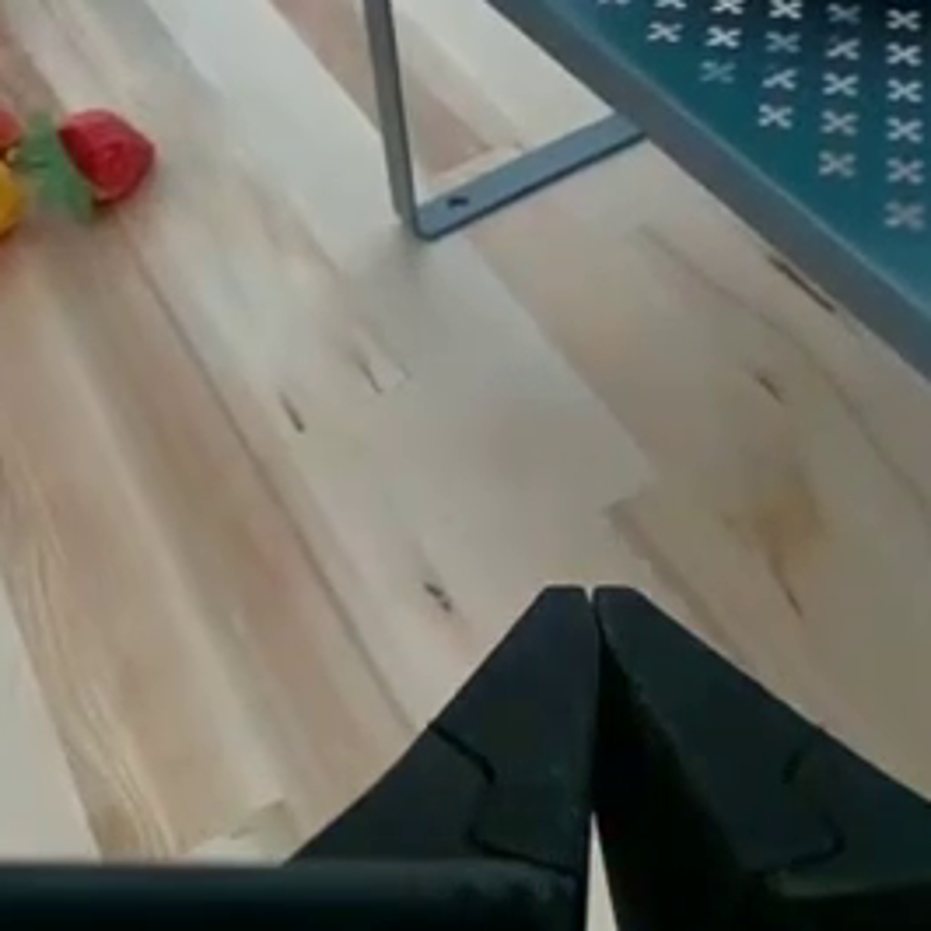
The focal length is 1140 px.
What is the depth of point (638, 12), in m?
0.225
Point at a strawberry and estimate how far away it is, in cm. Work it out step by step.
Position in the image: (113, 155)
Opposite edges: (86, 114), (135, 190)
Size in pixels = sqrt((135 - 86)**2 + (190 - 114)**2) = 90 px
Physical size ~ 3.0 cm
Distance from the camera = focal length * physical size / size in pixels = 1140 * 3.0 / 90 = 38.0 cm
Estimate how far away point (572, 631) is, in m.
0.091
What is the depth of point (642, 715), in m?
0.078
